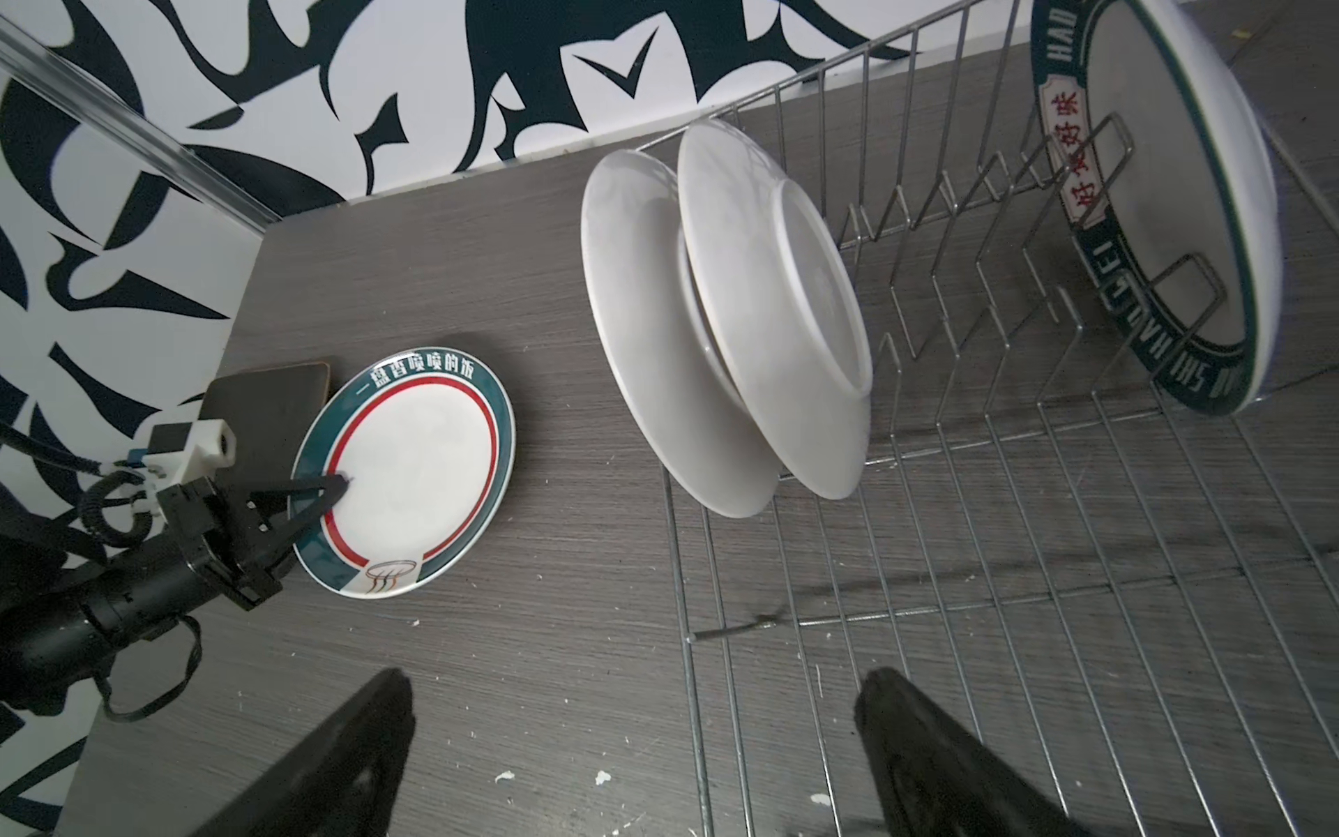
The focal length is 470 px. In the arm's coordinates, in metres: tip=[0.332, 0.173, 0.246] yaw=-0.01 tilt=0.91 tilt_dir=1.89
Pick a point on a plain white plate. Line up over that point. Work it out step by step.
Plain white plate: at (681, 396)
Where the gripper would land: (776, 642)
Gap right in the picture: about -0.011 m
Gap up in the picture: about 0.096 m
Picture right, in the arm's axes = (cos(yaw), sin(yaw)) = (cos(-0.01), sin(-0.01)) = (1.000, -0.010)
Picture up, in the arm's axes = (-sin(yaw), cos(yaw)) = (0.010, 1.000)
Move = gap right * picture right + gap up * picture up = -0.011 * (1.000, -0.010) + 0.096 * (0.010, 1.000) = (-0.010, 0.096) m
Goal = tip + move = (0.332, 0.173) + (-0.010, 0.096) = (0.322, 0.269) m
Distance to move = sqrt((-0.010)^2 + 0.096^2) = 0.097 m
Lined up already (within 0.02 m)? 0.097 >= 0.02, so no
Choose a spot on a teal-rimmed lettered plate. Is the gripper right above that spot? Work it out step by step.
Teal-rimmed lettered plate: at (415, 428)
Where the gripper would land: (776, 642)
Gap right in the picture: about -0.292 m
Gap up in the picture: about 0.165 m
Picture right, in the arm's axes = (cos(yaw), sin(yaw)) = (cos(-0.01), sin(-0.01)) = (1.000, -0.010)
Picture up, in the arm's axes = (-sin(yaw), cos(yaw)) = (0.010, 1.000)
Move = gap right * picture right + gap up * picture up = -0.292 * (1.000, -0.010) + 0.165 * (0.010, 1.000) = (-0.290, 0.168) m
Goal = tip + move = (0.332, 0.173) + (-0.290, 0.168) = (0.042, 0.341) m
Distance to move = sqrt((-0.290)^2 + 0.168^2) = 0.335 m
Lined up (within 0.02 m)? 0.335 >= 0.02, so no
